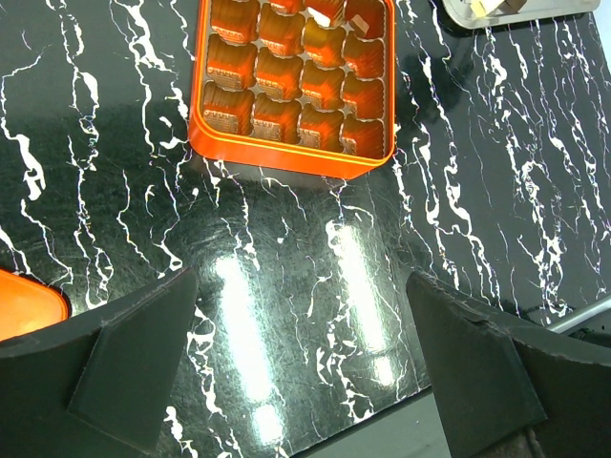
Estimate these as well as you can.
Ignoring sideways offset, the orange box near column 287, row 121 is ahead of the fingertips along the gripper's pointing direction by 0.22 m.
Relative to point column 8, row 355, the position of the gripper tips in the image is higher.
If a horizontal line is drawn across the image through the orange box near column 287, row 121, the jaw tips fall below it.
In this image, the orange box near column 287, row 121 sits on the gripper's left.
